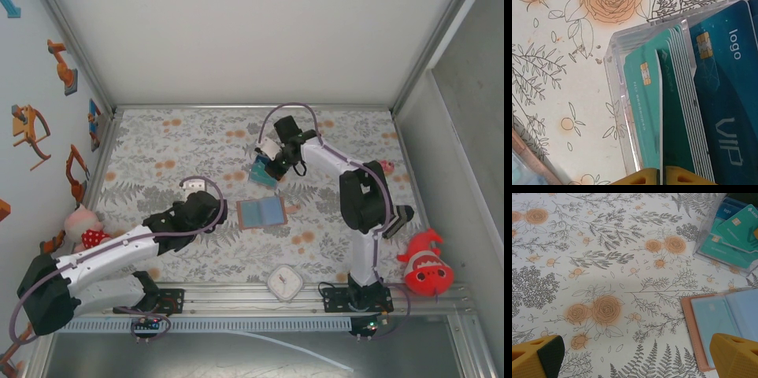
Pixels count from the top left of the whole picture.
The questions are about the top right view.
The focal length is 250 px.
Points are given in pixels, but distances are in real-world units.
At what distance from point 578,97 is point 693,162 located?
0.299 ft

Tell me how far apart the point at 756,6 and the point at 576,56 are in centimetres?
11.5

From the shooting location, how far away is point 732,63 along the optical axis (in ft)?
0.317

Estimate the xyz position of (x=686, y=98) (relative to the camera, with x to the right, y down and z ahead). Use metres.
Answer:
(0.022, 0.003, 0.105)

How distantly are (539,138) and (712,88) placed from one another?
0.396 ft

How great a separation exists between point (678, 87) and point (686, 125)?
0.053 ft

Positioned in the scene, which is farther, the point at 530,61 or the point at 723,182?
the point at 530,61

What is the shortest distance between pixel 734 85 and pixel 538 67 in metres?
0.128

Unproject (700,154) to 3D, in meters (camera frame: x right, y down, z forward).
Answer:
(0.028, 0.026, 0.104)

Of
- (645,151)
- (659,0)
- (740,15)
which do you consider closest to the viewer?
(740,15)

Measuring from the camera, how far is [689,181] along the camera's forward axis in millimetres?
78

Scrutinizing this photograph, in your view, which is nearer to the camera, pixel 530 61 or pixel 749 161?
pixel 749 161

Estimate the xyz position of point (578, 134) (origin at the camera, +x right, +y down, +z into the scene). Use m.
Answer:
(-0.036, 0.027, 0.167)

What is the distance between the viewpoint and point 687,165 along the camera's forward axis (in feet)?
0.352

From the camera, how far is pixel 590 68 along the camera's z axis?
165 millimetres

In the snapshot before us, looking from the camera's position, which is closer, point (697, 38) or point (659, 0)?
point (697, 38)

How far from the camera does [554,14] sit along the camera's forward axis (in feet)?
0.557

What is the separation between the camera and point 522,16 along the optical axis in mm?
174

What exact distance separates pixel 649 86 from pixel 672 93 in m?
0.016

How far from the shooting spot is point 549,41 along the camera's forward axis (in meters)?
0.170

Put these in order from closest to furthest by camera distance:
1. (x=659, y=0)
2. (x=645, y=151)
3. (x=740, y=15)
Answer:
(x=740, y=15)
(x=645, y=151)
(x=659, y=0)

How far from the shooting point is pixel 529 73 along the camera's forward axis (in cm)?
17.3

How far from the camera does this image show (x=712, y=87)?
107 millimetres
